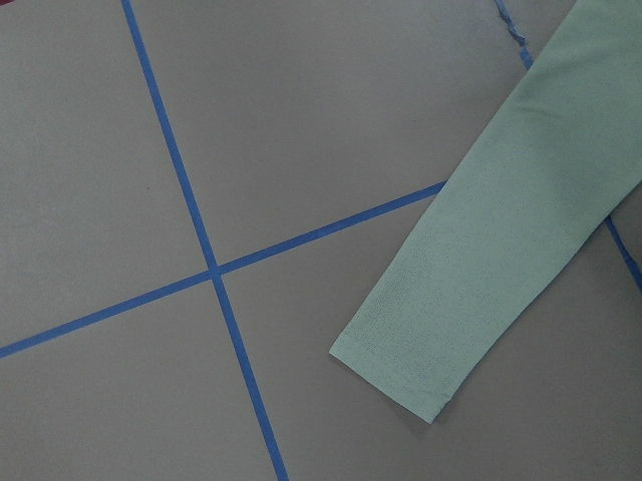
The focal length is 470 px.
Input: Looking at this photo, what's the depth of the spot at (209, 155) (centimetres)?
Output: 50.8 centimetres from the camera.
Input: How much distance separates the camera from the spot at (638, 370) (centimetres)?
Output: Close to 45.0 centimetres.
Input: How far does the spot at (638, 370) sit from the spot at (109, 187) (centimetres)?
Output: The distance is about 57.0 centimetres.
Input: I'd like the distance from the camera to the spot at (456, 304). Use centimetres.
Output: Roughly 46.9 centimetres from the viewpoint.
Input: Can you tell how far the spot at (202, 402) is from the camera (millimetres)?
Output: The spot at (202, 402) sits about 463 millimetres away.
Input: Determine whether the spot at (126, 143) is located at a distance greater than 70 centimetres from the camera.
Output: no
